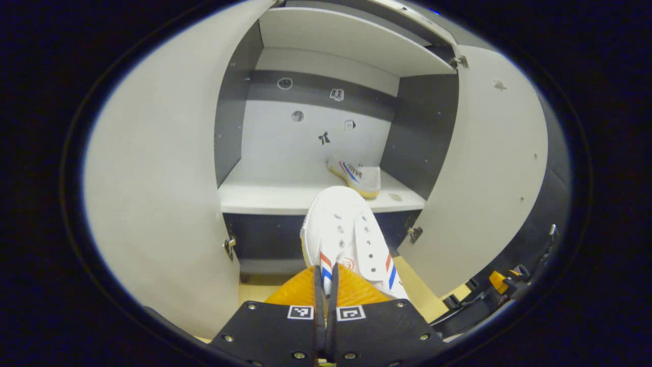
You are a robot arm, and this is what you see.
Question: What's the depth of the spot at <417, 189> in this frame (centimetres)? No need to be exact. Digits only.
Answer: 41

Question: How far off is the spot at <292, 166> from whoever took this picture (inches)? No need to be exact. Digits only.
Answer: 18

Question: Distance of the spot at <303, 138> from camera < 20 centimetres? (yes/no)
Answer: no

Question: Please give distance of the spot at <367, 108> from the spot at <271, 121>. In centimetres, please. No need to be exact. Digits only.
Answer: 28

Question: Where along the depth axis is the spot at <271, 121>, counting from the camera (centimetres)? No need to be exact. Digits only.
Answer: 39

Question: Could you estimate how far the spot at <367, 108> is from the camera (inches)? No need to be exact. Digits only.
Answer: 17

